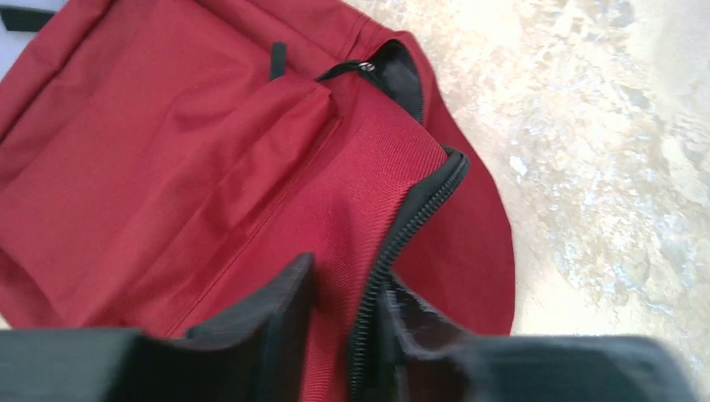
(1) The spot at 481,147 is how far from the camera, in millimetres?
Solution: 278
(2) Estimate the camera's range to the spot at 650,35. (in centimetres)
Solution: 27.1
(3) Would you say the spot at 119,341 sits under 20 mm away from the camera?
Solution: no
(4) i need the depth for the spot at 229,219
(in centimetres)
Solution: 24.3
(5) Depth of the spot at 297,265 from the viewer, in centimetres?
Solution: 12.7
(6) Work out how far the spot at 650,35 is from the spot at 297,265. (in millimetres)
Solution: 318
